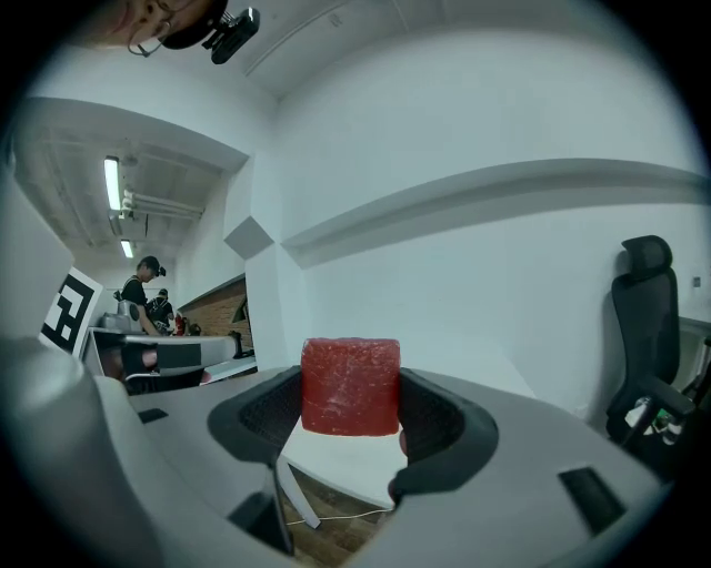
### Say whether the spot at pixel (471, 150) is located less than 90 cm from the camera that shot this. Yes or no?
yes

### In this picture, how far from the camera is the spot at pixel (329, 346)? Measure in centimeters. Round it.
10 cm or so.

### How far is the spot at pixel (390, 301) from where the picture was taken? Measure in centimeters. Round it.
75 cm from the camera.

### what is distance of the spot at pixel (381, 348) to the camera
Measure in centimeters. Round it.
Around 10 cm.

